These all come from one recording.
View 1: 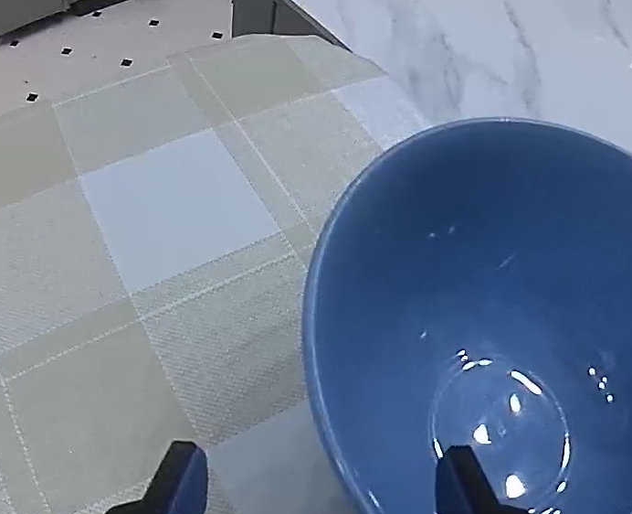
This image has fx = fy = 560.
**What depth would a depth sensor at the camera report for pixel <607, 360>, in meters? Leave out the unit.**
0.204

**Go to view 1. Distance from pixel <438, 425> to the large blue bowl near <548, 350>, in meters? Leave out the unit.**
0.057

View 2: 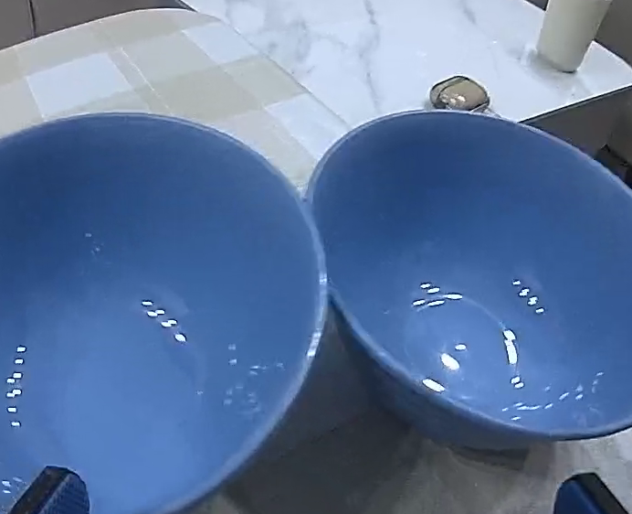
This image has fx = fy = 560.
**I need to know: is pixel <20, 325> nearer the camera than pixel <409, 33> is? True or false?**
True.

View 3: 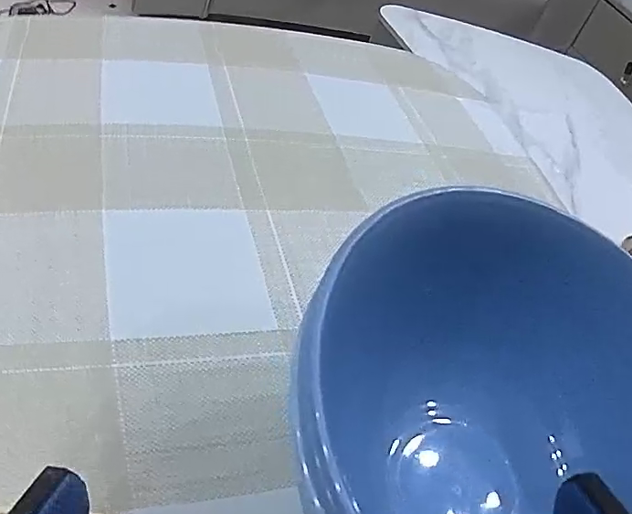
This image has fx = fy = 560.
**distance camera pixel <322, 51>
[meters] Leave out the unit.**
0.577

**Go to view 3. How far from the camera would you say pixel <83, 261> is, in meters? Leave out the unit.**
0.300

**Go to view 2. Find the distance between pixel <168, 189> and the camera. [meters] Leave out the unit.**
0.297

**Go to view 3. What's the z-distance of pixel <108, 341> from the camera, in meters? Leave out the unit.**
0.270

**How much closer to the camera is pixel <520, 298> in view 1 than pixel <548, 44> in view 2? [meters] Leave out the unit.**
0.821

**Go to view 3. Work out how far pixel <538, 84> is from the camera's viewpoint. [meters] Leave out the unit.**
1.114

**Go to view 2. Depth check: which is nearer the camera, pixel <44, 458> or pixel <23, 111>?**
pixel <44, 458>

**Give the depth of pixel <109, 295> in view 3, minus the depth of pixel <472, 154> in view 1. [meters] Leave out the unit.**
0.094

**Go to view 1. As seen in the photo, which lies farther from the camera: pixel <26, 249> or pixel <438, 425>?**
pixel <26, 249>

